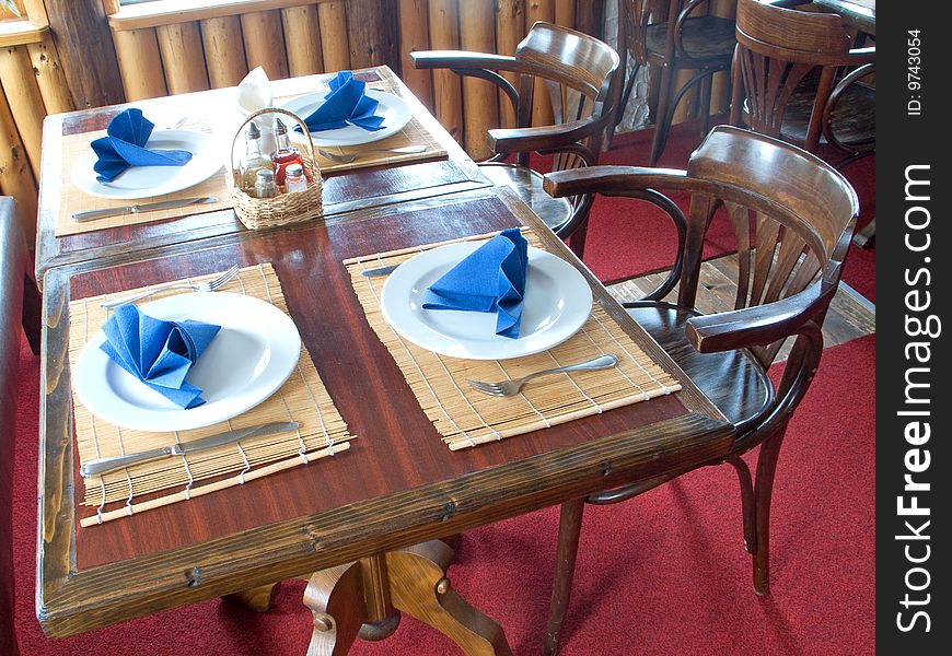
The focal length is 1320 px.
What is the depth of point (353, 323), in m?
1.573
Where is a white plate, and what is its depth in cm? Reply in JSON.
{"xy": [216, 373], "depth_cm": 145.6}
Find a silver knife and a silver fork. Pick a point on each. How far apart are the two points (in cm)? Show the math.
Silver knife: at (185, 447), depth ≈ 137.7 cm
Silver fork: at (524, 379), depth ≈ 146.1 cm
Offset across the image ≈ 36.2 cm
Depth offset = 146.1 - 137.7 = 8.4 cm
Total distance = √(offset across the image² + depth offset²) = √(36.2² + 8.4²) = 37.2 cm
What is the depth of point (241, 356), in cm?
148.3
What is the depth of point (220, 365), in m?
1.468
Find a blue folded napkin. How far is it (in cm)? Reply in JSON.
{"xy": [158, 351], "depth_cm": 142.6}
